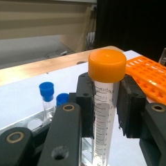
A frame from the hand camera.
> Give the depth of the tube at 103,111 relative to the camera.
Around 9.8 centimetres.
> I need to know: is point 88,7 over 90 centimetres from the camera? Reply YES or NO.
YES.
> What is the distance between the camera and point 138,149?
Around 25.7 centimetres.
> what is distance of point 64,75 to the camera
Around 41.1 centimetres.
> What's the 3D distance point 20,12 to the tube at 103,111?
Around 152.5 centimetres.
